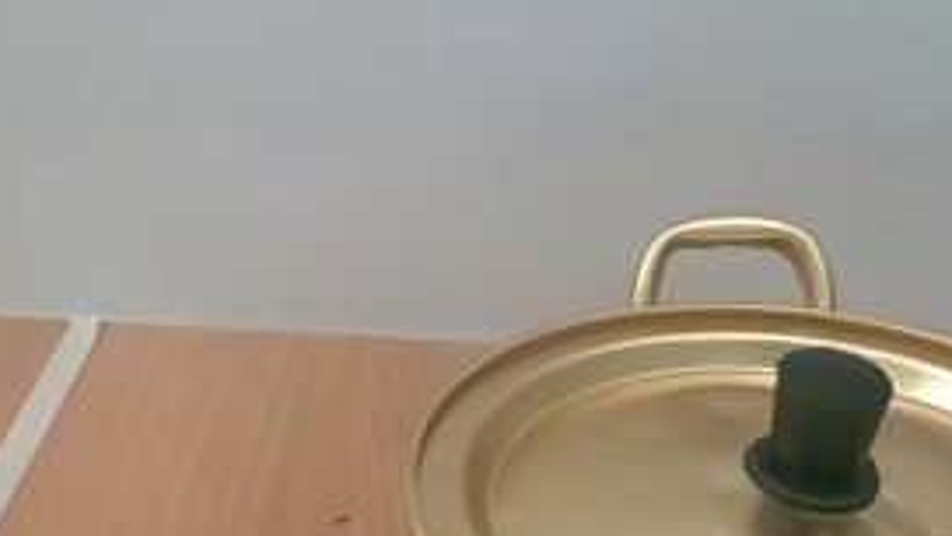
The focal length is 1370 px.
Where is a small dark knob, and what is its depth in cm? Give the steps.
Position in the image: (813, 464)
Edge pixels: (808, 508), (828, 348)
Size in pixels = √((828 − 808)² + (508 − 348)²) = 161 px
True size ≈ 3.2 cm
Distance = focal length × true size ÷ size in pixels = 1370 × 3.2 ÷ 161 = 27.2 cm
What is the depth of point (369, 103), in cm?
45.1
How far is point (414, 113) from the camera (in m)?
0.45
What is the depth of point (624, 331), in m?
0.34
